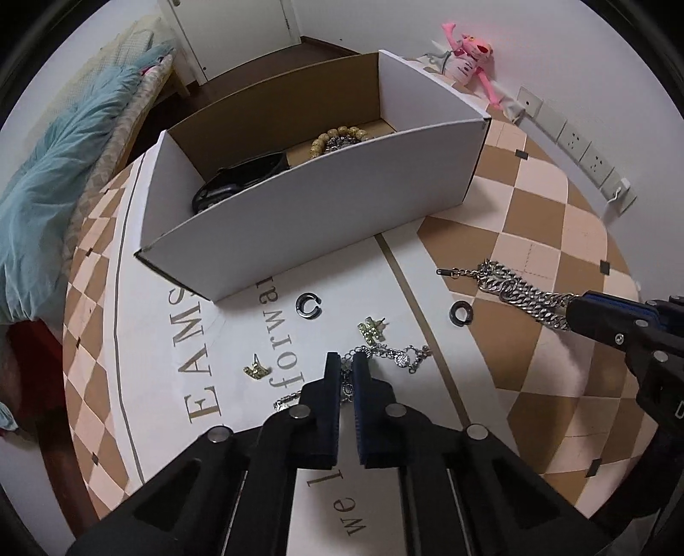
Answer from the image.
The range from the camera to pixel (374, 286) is 14.5 cm.
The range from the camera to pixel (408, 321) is 13.5 cm.
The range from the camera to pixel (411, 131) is 9.1 cm.
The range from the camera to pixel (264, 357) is 13.8 cm.
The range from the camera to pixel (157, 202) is 11.1 cm.
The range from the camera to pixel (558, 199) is 14.9 cm.
